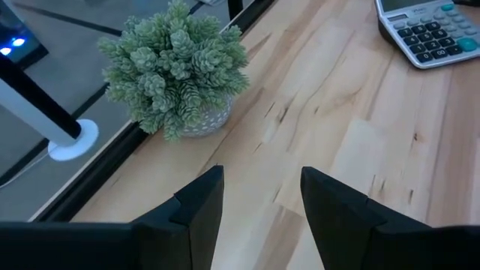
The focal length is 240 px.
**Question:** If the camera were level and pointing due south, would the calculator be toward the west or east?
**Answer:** West.

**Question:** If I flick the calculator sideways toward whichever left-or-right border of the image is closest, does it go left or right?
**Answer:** Right.

